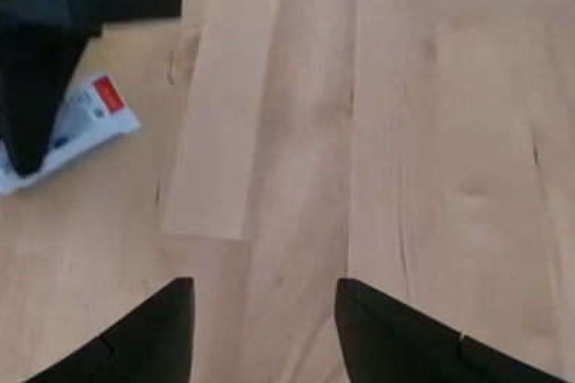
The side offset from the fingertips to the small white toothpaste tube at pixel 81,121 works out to 3 inches left.
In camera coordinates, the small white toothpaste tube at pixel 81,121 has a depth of 9 inches.
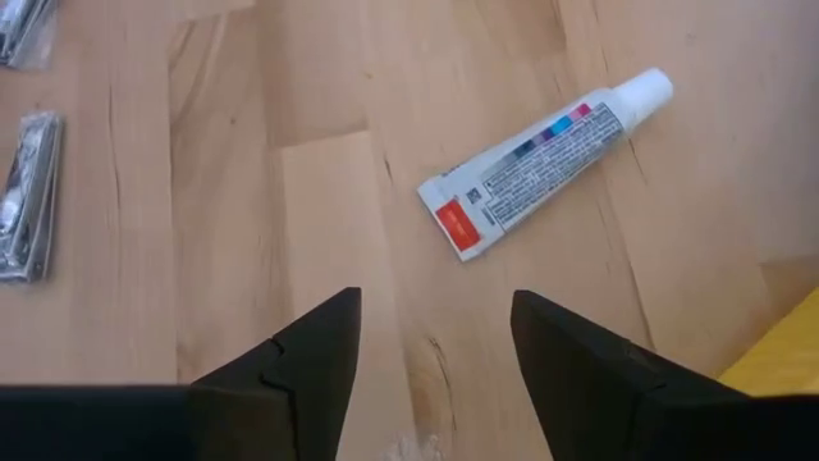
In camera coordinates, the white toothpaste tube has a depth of 6 inches.
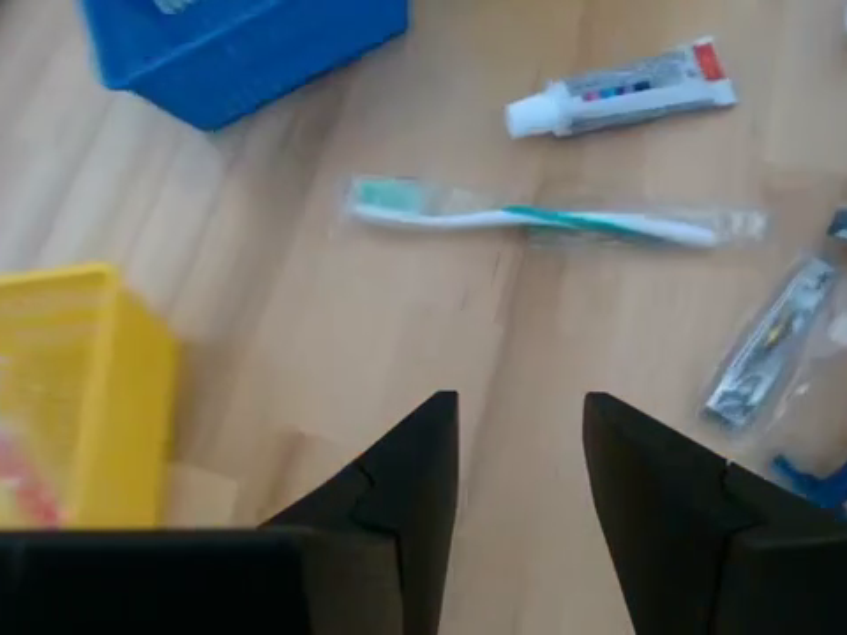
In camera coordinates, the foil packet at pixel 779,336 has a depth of 9 inches.
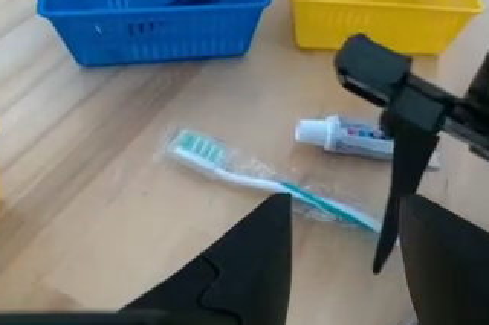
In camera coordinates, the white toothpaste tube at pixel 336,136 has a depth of 13 inches.
